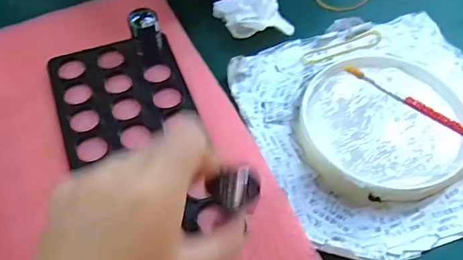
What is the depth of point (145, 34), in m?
0.32
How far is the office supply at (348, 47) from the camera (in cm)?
35.5
